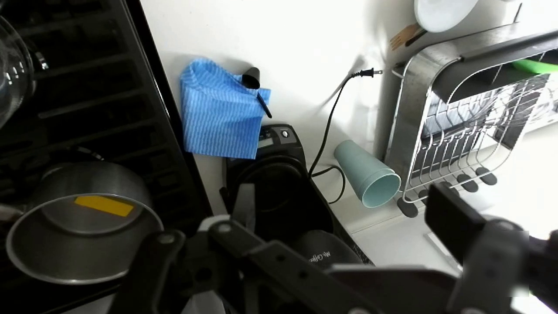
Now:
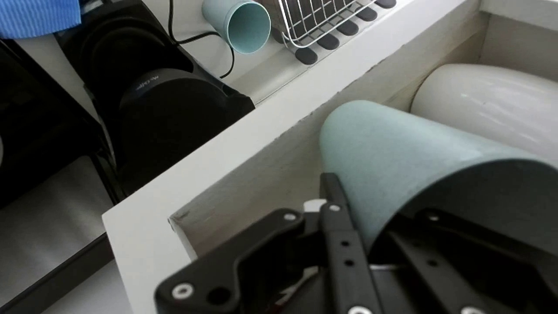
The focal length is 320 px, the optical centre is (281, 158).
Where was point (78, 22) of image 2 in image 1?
[253, 157]
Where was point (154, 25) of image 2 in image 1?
[301, 163]
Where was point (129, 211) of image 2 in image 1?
out of view
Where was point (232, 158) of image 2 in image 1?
out of view
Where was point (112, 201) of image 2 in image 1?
out of view
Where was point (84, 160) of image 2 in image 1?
hidden
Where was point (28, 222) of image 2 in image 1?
out of view
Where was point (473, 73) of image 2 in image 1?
out of view
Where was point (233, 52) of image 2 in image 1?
[344, 185]
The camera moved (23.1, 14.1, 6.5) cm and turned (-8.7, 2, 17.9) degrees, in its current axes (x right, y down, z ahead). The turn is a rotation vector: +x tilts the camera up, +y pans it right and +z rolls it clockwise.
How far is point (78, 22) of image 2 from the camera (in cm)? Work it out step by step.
Same point in image 1: (253, 157)
Lens distortion: small
Corrected for the turn = (253, 157) rotated by (8.7, -2, -17.9) degrees = (235, 119)
Shift in x = 235 − 78 = 157 px
Pixels from centre = 235 − 281 = -46 px
Depth = (focal length × move right − pixels from centre × move ahead) ÷ shift = (320 × 23.1 − (-46) × 6.5) ÷ 157 = (7392 − (-299)) ÷ 157 = 7691 ÷ 157 = 49.0 cm
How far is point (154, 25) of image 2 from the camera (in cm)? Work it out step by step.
Same point in image 1: (301, 163)
Lens distortion: small
Corrected for the turn = (301, 163) rotated by (8.7, -2, -17.9) degrees = (283, 110)
Shift in x = 283 − 154 = 129 px
Pixels from centre = 283 − 281 = 2 px
Depth = (focal length × move right − pixels from centre × move ahead) ÷ shift = (320 × 23.1 − 2 × 6.5) ÷ 129 = (7392 − 13) ÷ 129 = 7379 ÷ 129 = 57.2 cm
